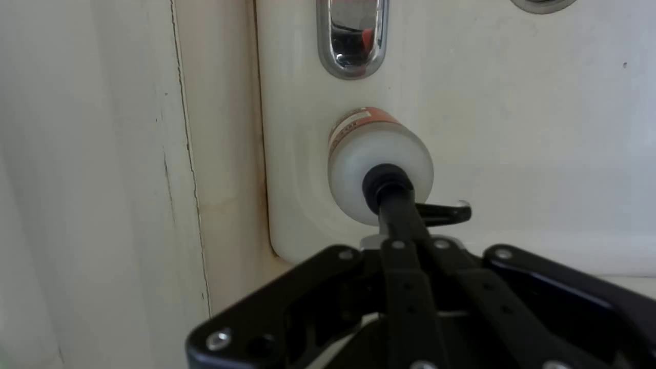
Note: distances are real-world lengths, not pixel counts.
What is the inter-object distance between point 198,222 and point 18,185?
16.5 centimetres

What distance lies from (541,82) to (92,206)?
0.336 metres

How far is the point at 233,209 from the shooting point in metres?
0.293

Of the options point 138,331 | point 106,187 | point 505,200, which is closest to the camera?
point 106,187

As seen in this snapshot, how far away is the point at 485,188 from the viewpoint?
0.348m

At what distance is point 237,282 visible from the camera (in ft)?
1.020

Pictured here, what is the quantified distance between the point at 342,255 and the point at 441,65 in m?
0.253

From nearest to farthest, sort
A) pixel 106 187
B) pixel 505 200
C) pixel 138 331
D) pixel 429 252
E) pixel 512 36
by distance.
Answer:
pixel 429 252
pixel 106 187
pixel 138 331
pixel 512 36
pixel 505 200

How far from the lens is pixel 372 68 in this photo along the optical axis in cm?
31.8

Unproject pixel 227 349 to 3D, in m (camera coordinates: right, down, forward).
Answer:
(-0.022, 0.036, 0.082)

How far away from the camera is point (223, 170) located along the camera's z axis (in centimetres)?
28.0

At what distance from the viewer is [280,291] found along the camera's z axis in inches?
3.99

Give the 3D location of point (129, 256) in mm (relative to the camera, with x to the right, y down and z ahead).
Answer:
(-103, 36, 194)

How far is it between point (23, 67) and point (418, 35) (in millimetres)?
272

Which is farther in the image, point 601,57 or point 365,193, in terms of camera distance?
point 601,57

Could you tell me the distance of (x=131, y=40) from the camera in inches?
8.20

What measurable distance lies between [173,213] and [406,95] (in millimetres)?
211

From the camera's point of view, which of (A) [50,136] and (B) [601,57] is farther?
(B) [601,57]

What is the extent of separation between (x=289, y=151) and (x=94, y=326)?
8.55 inches

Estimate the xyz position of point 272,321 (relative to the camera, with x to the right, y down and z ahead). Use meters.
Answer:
(-0.014, 0.033, 0.091)

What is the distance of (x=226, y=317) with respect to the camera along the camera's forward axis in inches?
3.61

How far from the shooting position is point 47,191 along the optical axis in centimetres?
13.1

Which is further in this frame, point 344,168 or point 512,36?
point 512,36
